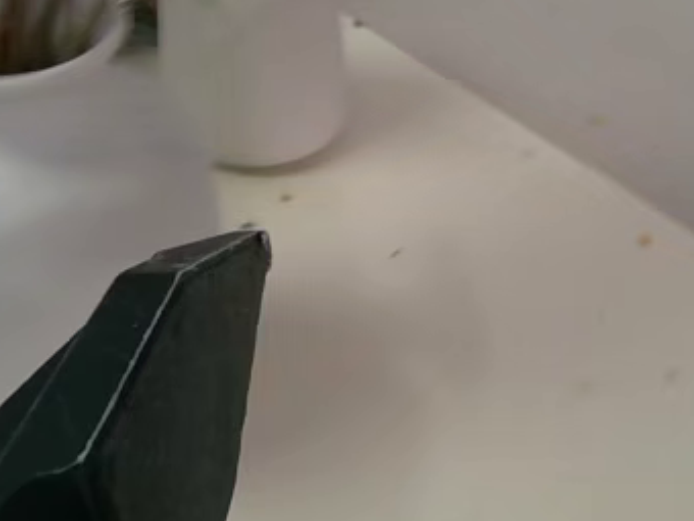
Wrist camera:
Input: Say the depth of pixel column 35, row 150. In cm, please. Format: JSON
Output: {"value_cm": 18.0}
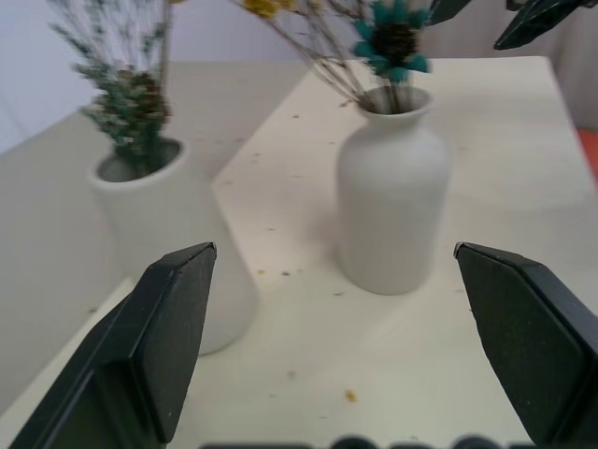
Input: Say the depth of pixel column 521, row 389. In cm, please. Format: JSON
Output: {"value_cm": 7.4}
